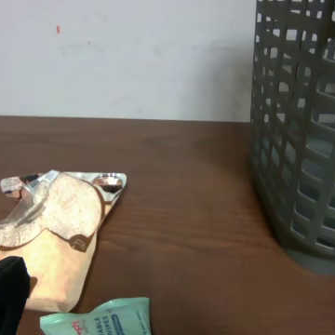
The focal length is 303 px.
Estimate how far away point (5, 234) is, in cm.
29.6
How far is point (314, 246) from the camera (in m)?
0.274
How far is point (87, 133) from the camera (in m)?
0.559
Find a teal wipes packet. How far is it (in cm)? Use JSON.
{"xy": [99, 321], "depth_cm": 22.2}
